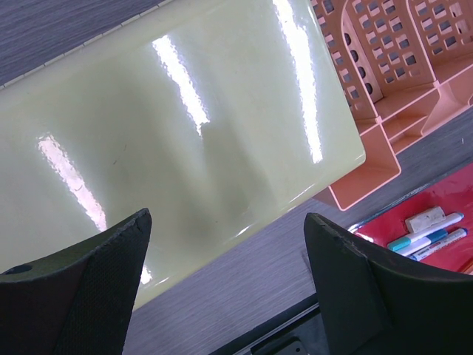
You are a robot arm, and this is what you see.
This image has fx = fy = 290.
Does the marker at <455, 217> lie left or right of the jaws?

right

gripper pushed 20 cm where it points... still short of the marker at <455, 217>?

no

